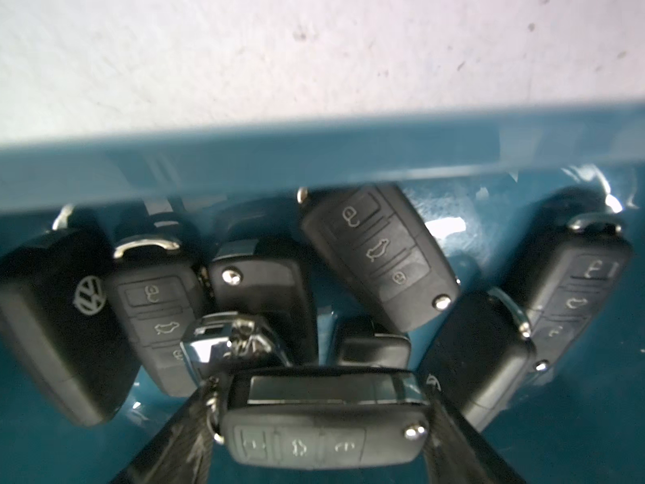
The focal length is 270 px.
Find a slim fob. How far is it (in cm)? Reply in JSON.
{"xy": [42, 295], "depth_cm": 7.2}
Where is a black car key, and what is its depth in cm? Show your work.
Pixel: (365, 229)
Opposite edges: (341, 278), (421, 218)
Size in pixels = sqrt((421 - 341)^2 + (278 - 218)^2) = 100 px
Actual size ≈ 2.9 cm
Depth = focal length * actual size / size in pixels = 270 * 2.9 / 100 = 7.8 cm
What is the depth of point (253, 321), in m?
0.085
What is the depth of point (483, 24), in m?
0.072
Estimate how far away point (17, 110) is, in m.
0.077
